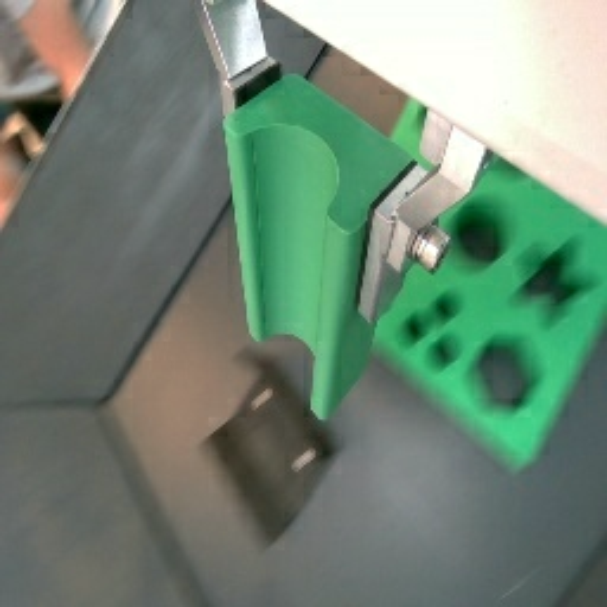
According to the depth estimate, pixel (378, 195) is 4.5 inches from the camera.
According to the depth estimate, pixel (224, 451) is 17.3 inches from the camera.
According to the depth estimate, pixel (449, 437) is 14.9 inches from the camera.
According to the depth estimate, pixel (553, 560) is 13.0 inches from the camera.
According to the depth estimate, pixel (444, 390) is 13.5 inches from the camera.
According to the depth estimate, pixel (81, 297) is 20.2 inches from the camera.
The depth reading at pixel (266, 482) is 17.0 inches.
